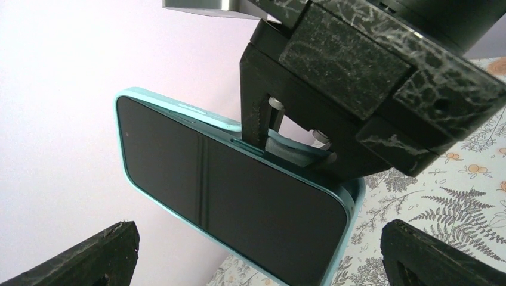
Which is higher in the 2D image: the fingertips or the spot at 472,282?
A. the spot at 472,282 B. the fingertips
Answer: B
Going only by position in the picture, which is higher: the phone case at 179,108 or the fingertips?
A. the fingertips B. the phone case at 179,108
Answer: B
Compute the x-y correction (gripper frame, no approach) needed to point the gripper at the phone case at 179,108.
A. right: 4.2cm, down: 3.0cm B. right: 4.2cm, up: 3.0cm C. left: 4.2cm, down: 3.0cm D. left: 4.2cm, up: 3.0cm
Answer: D
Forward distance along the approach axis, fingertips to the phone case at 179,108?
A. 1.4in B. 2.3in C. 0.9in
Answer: B
